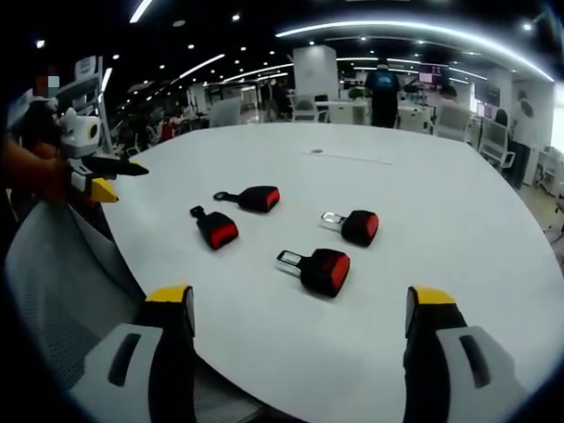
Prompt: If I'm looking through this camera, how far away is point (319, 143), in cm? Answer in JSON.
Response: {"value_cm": 75.5}

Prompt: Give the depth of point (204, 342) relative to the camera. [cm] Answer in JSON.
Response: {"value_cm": 16.8}

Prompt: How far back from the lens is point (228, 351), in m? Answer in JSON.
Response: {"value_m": 0.160}

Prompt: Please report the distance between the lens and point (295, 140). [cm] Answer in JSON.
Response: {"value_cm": 83.4}

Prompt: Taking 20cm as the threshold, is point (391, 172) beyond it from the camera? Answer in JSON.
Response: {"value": true}

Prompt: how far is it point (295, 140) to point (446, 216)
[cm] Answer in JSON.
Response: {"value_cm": 69.4}

